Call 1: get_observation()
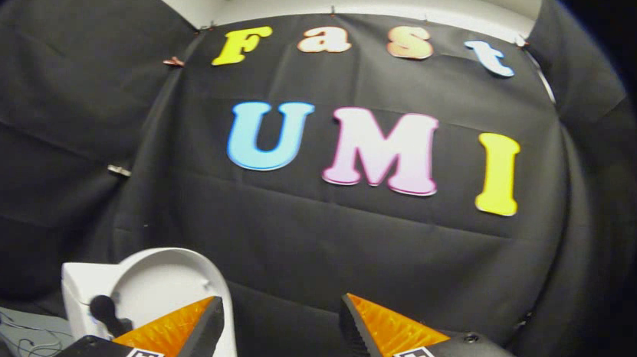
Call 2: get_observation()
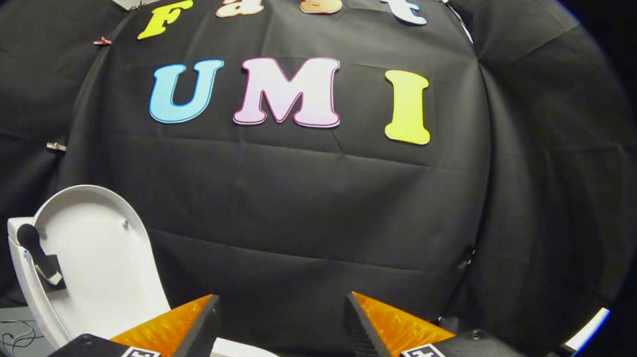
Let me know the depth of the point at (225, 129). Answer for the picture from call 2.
The point at (225, 129) sits about 80.8 cm away.

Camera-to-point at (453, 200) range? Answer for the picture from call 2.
It's about 75.4 cm away.

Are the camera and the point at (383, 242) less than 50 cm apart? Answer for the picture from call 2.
no

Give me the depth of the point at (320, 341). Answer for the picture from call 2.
It's about 68.9 cm away.

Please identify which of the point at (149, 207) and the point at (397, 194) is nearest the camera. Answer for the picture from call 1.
Closer: the point at (397, 194)

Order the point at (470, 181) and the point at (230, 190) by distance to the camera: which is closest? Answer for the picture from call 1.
I'd say the point at (470, 181).

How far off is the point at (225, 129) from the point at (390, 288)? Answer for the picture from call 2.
Just about 82.0 cm.

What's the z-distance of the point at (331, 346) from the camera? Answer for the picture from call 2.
68.4 cm, roughly.

